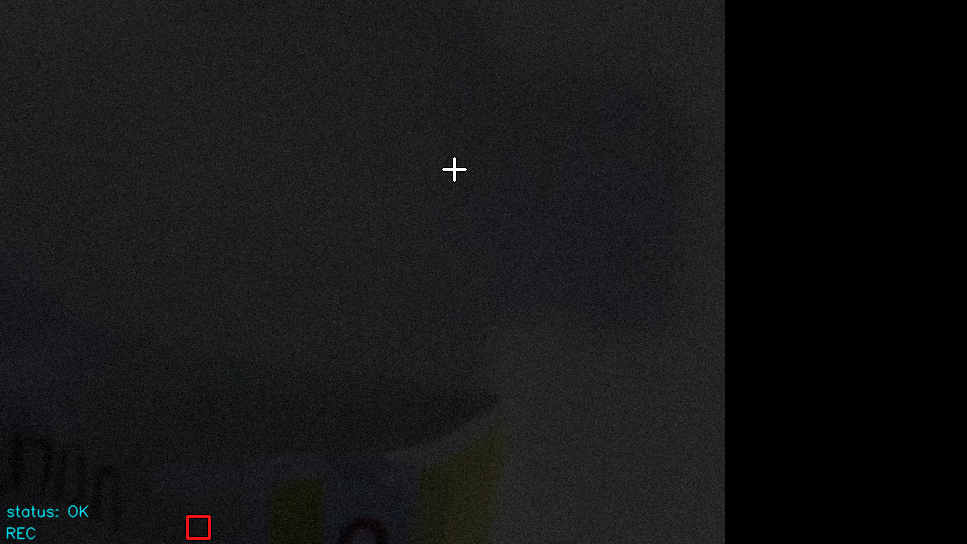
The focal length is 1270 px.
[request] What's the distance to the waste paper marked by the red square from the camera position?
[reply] about 11.0 cm
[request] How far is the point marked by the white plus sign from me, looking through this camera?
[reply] about 12.7 cm
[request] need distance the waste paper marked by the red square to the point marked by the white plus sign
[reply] about 4.3 cm
